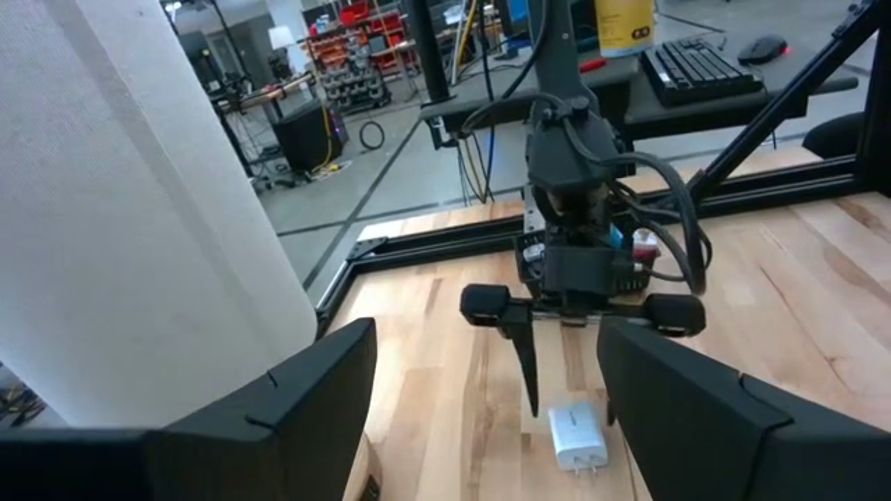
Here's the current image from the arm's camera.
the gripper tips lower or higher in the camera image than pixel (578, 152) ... Lower
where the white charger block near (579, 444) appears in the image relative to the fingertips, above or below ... Below
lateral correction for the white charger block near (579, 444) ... Right
